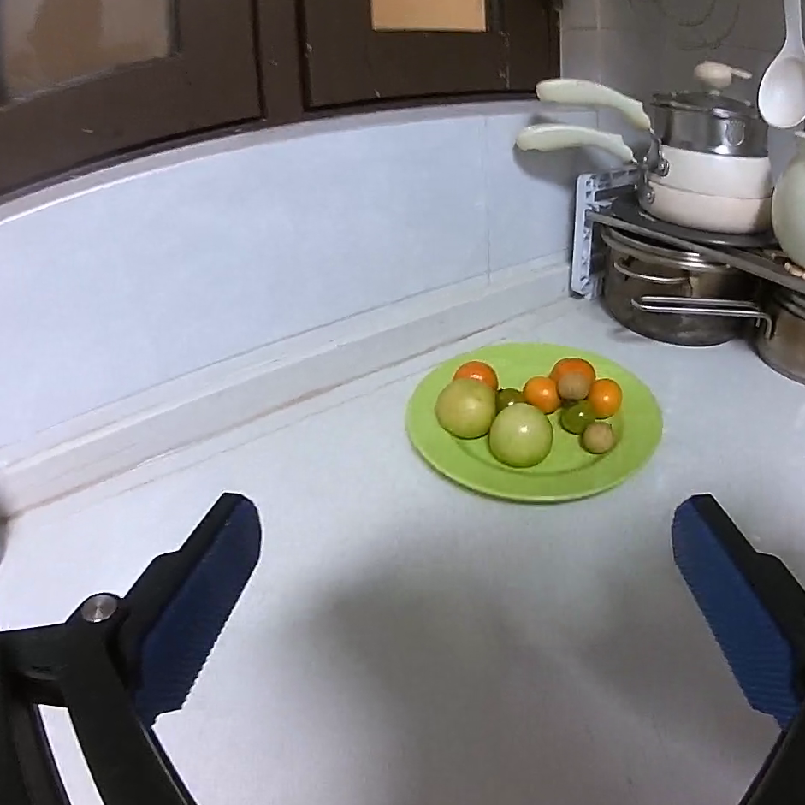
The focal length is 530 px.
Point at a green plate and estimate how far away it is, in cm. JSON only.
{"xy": [569, 475], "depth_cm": 39.4}
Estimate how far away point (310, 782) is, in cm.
19.7
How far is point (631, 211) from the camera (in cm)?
59.1
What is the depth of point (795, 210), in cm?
41.8
